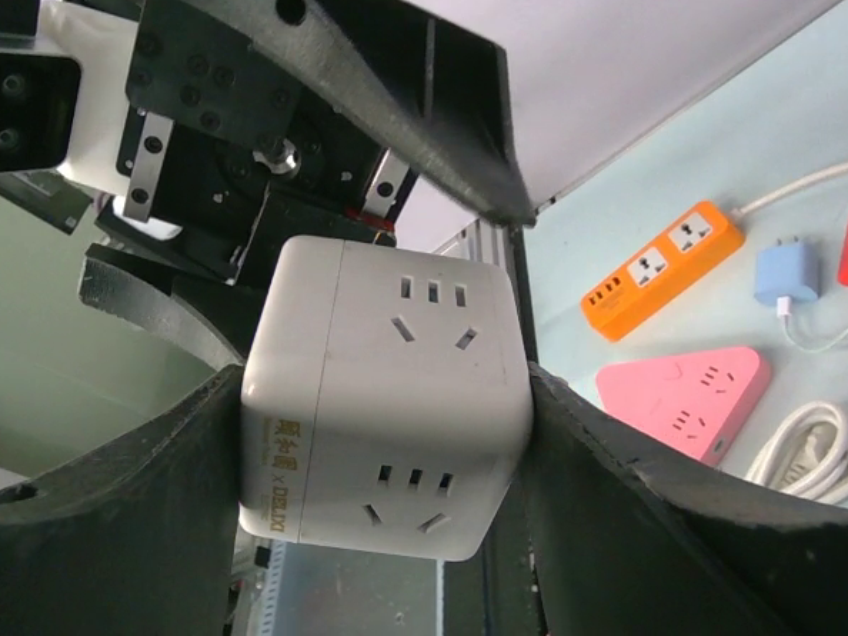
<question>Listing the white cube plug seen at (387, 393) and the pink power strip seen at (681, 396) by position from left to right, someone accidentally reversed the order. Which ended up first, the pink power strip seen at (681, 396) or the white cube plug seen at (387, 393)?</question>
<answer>the pink power strip</answer>
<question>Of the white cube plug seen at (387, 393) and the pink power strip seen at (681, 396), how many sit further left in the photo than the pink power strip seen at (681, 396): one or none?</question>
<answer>one</answer>
